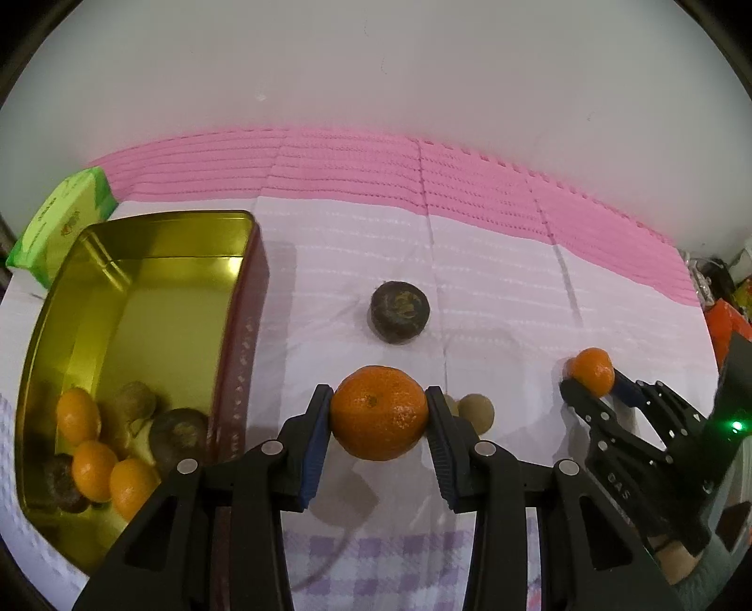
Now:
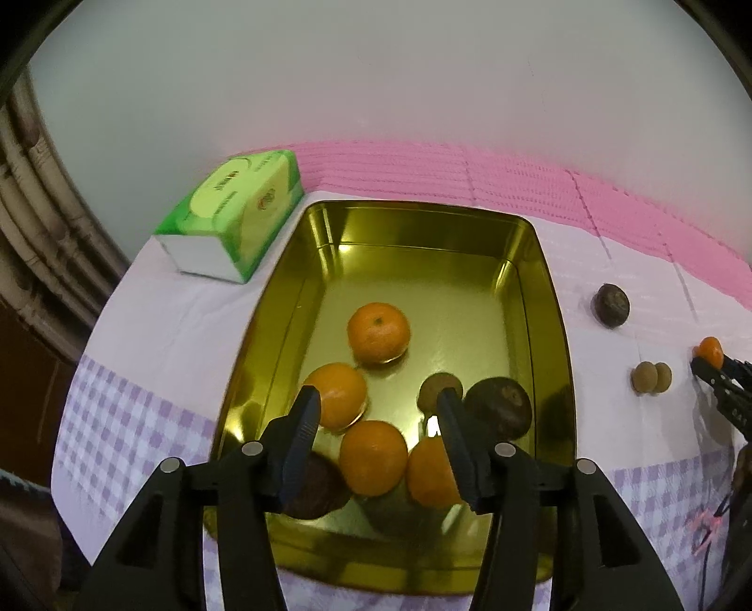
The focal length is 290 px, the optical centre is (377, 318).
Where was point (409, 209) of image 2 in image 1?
[148, 223]
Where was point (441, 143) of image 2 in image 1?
[265, 126]
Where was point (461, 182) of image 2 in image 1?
[259, 169]
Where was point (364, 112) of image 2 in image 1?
[191, 105]
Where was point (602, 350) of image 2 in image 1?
hidden
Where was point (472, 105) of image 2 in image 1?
[294, 80]
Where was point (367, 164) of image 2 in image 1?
[180, 162]
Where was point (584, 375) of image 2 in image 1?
hidden
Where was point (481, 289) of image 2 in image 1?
[217, 300]
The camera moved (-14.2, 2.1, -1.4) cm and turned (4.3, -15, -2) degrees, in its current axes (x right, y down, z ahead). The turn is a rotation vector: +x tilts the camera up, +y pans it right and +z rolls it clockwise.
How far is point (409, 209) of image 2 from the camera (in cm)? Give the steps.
Same point in image 1: (148, 223)
Lens distortion: too large to triangulate
Depth ≈ 20.7 cm
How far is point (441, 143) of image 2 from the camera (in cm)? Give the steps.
Same point in image 1: (265, 126)
Lens distortion: too large to triangulate
Depth ≈ 34.4 cm
